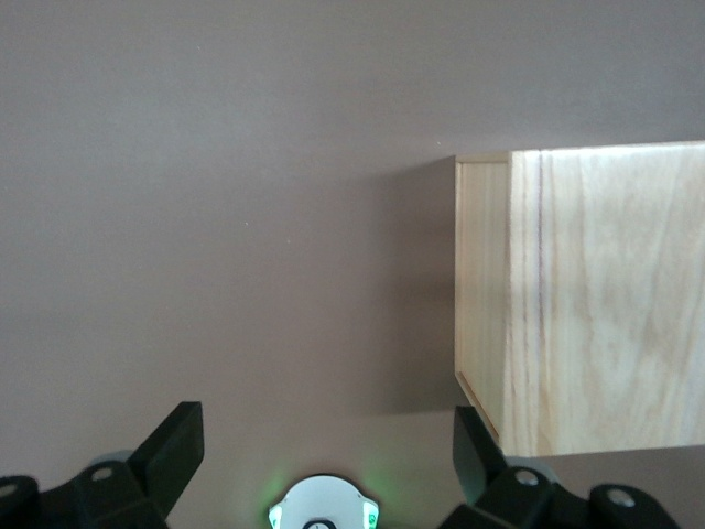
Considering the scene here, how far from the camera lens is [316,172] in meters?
0.61

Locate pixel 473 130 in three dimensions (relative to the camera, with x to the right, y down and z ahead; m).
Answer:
(0.167, -0.197, 0.606)

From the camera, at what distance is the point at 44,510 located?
10.1 centimetres

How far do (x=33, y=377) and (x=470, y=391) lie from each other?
0.68 metres

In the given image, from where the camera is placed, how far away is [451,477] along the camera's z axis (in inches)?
29.05

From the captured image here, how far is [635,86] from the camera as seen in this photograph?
0.60 meters

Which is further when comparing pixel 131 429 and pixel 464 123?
pixel 131 429

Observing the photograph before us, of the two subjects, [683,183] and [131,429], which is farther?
[131,429]

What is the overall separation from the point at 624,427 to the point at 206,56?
69.6 cm

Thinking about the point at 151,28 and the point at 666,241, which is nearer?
the point at 666,241

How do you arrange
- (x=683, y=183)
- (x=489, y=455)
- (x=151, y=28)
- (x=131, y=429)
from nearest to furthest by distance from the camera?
(x=489, y=455), (x=683, y=183), (x=151, y=28), (x=131, y=429)

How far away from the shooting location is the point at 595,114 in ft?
1.99

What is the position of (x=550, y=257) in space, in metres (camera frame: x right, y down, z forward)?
(0.197, -0.012, 0.432)

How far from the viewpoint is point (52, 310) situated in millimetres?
648

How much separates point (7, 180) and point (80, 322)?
0.743ft

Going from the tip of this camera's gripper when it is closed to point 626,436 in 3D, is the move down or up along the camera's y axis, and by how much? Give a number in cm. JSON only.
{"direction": "down", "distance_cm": 13.1}

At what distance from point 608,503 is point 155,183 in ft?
2.11

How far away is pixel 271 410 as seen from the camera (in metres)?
0.70

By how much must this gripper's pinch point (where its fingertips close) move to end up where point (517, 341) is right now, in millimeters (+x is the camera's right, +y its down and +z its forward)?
(182, 14, 289)

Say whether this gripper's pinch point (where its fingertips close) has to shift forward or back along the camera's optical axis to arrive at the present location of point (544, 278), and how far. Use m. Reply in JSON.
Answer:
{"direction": "forward", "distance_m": 0.273}

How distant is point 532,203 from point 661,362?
0.24 meters

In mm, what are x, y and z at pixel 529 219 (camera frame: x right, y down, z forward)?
(172, -49, 423)

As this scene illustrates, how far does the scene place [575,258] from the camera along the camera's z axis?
433mm

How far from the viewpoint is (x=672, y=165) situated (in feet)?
1.36

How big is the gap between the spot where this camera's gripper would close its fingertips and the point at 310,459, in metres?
0.62

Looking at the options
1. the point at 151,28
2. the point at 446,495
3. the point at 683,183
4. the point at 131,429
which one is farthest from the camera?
the point at 446,495

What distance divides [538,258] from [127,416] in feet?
2.18
